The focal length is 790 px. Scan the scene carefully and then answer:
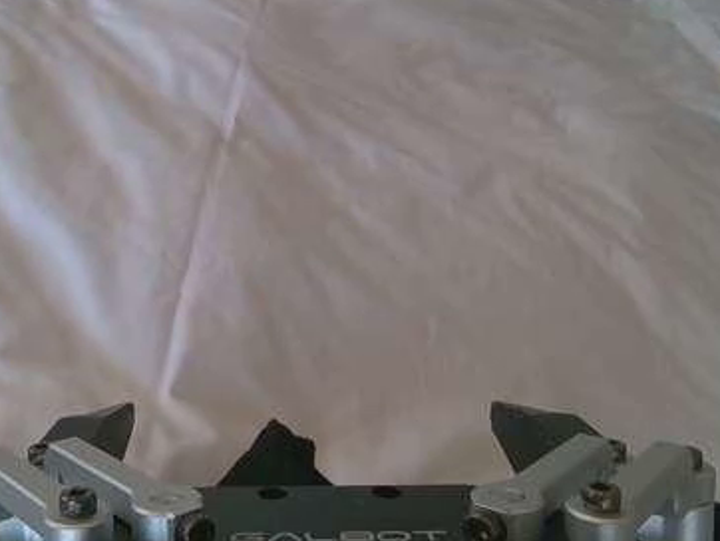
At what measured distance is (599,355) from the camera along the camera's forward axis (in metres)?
0.65

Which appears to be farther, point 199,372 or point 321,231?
point 321,231

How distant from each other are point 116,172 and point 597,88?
71.3cm

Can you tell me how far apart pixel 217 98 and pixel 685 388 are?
466 mm

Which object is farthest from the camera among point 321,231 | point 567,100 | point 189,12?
point 567,100

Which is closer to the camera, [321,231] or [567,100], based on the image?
[321,231]

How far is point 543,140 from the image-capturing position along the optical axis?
34.92 inches

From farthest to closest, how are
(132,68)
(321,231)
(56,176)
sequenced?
1. (132,68)
2. (321,231)
3. (56,176)

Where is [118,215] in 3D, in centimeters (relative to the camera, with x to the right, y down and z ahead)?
(-17.0, -3.8, 53.4)

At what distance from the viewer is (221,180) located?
1.988ft

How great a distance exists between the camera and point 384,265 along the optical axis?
2.017 feet

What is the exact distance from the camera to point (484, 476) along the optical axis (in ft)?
1.64

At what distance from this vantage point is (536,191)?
0.79 meters

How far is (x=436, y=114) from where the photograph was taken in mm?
844

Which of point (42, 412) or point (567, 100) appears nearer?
point (42, 412)

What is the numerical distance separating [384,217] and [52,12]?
39.6cm

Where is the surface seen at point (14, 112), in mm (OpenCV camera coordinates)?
(-272, -125, 587)

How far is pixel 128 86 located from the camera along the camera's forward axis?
67.9 centimetres

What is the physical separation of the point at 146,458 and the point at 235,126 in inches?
13.85

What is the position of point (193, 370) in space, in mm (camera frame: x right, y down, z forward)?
(-100, 60, 462)

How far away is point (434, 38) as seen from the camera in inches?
39.16

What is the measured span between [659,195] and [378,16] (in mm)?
395

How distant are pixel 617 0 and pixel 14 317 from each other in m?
1.46
